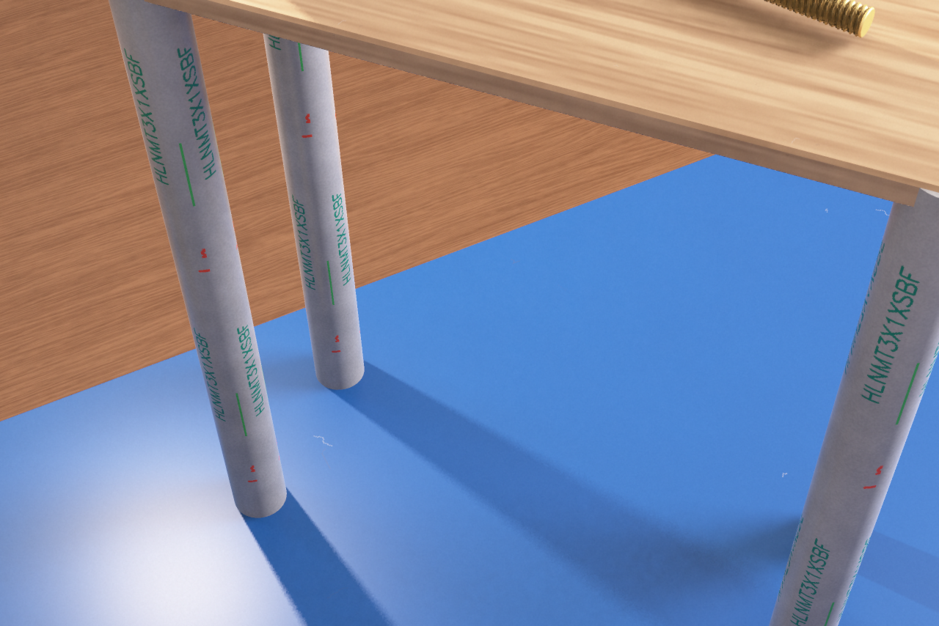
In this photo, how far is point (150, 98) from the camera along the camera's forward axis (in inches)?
15.66

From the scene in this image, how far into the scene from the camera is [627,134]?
200.4 cm

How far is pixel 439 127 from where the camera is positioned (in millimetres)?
2021

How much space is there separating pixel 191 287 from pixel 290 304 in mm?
1346

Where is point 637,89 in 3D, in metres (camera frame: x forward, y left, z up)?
(0.335, -0.040, 0.054)

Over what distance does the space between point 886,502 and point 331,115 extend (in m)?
0.268

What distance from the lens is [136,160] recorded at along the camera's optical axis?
1982 mm

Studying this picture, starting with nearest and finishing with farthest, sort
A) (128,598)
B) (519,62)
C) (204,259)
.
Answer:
(519,62) → (204,259) → (128,598)

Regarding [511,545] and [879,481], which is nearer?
[879,481]

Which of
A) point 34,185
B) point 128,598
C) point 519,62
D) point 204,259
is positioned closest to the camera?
point 519,62

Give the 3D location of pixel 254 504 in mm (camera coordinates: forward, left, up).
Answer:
(552, 85, -76)

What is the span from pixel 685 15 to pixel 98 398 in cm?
34.5

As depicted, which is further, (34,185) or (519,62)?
(34,185)

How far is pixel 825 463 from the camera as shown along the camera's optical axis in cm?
39.6

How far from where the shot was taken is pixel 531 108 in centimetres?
204.5

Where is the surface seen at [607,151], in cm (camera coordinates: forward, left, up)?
(198.1, -19.6, 22.9)

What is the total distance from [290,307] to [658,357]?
4.013 feet

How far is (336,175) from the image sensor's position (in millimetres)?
515

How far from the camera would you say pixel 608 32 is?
34.9cm

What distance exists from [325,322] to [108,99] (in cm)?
161.0

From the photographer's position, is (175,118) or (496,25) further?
(175,118)

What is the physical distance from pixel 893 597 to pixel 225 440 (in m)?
0.259

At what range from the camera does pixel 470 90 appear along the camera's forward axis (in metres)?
2.074
